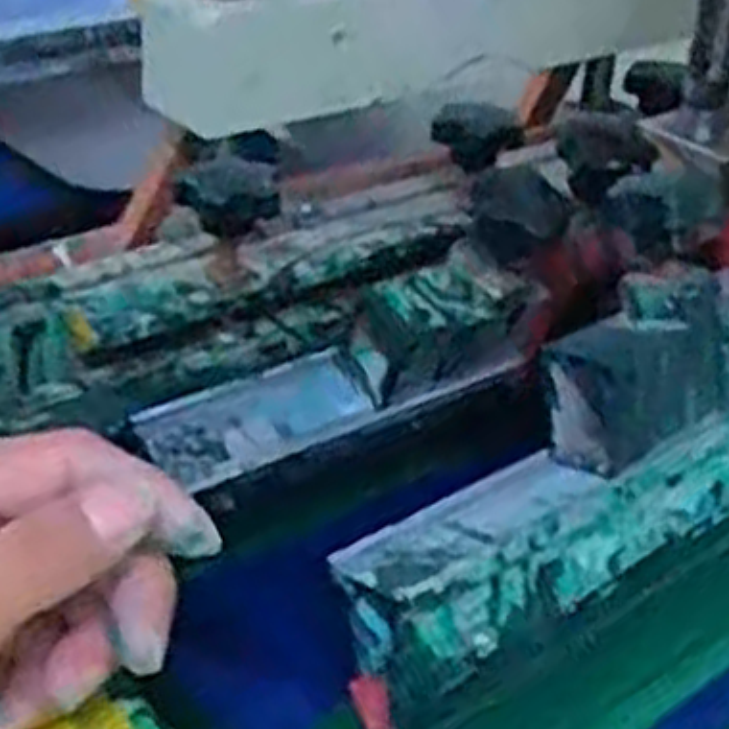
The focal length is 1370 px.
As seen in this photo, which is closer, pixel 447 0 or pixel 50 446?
pixel 50 446

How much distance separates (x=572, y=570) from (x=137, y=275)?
30.1 cm

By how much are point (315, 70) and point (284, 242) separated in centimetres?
9.5

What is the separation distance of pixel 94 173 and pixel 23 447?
4.782ft

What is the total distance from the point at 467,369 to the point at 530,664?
13.7 cm

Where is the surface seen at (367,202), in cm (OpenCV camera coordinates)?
(0.1, -8.5, 72.0)

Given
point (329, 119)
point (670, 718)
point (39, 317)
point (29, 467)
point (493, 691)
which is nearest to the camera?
point (29, 467)

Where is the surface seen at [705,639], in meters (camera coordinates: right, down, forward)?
(0.124, 0.100, 0.501)

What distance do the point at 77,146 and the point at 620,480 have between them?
1.376 meters

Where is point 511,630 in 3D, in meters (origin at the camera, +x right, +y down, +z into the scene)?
(0.043, 0.078, 0.410)

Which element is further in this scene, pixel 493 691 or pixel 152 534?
pixel 493 691

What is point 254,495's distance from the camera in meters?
0.517

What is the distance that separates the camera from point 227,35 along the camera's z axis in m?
0.667

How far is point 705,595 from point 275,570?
0.157 m

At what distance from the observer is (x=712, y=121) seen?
1.844 ft

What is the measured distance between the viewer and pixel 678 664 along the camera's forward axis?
48.9cm

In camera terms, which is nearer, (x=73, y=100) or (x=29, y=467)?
(x=29, y=467)

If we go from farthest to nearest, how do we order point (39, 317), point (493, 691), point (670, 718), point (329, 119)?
point (329, 119), point (39, 317), point (670, 718), point (493, 691)

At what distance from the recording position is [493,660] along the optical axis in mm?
412

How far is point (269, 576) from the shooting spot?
51.9 cm

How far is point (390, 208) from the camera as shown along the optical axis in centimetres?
70.4

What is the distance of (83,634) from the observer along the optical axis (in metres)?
0.371

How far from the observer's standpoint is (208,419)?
0.497m
